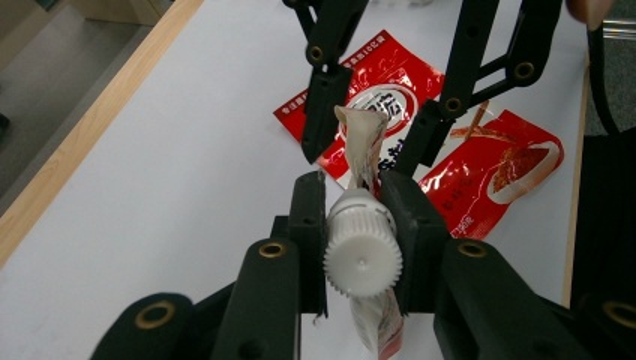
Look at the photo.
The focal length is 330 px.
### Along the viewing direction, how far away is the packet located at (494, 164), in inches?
~10.4 in

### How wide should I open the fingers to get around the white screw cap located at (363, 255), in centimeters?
~1.6 cm

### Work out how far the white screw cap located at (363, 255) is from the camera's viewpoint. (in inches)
~3.1 in

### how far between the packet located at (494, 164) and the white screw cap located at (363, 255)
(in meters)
~0.230 m

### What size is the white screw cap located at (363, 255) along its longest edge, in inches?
~1.2 in

